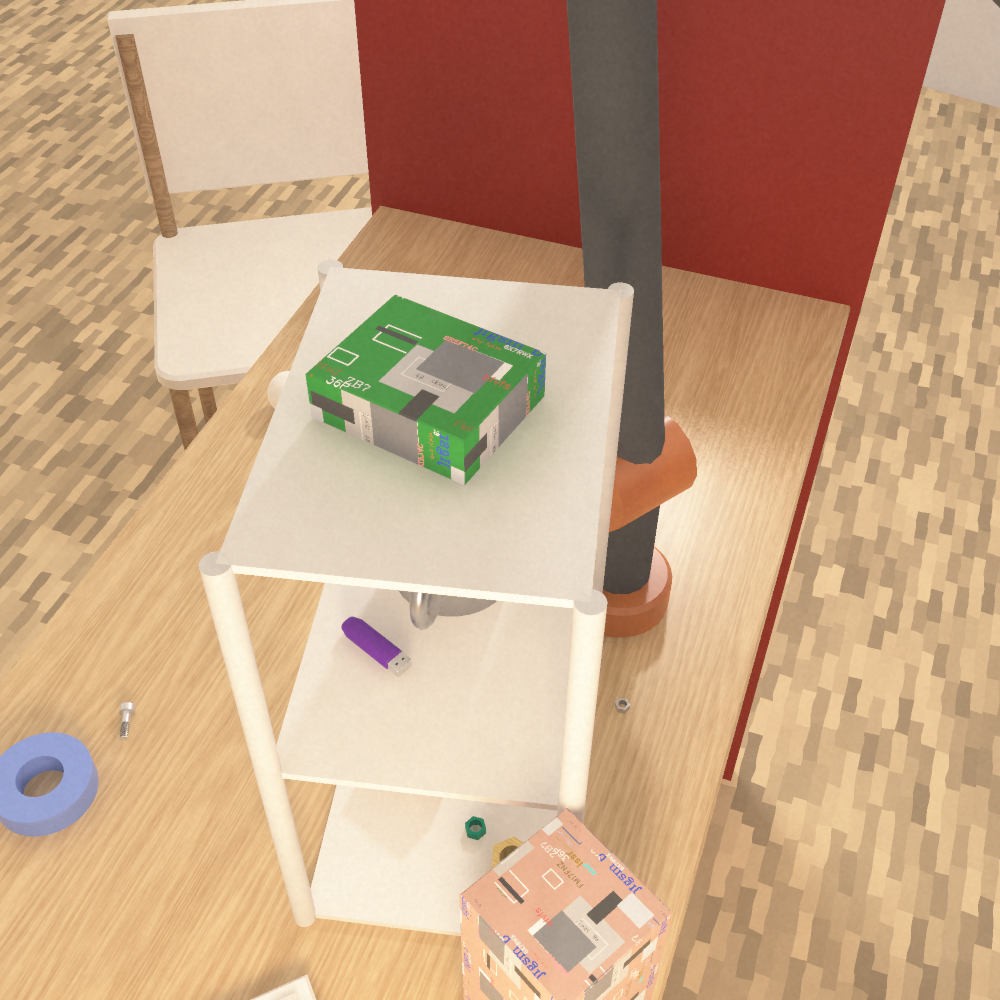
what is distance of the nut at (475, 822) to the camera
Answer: Roughly 80.5 cm
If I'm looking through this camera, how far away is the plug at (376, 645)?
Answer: Roughly 68.7 cm
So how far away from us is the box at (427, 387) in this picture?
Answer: Roughly 55.5 cm
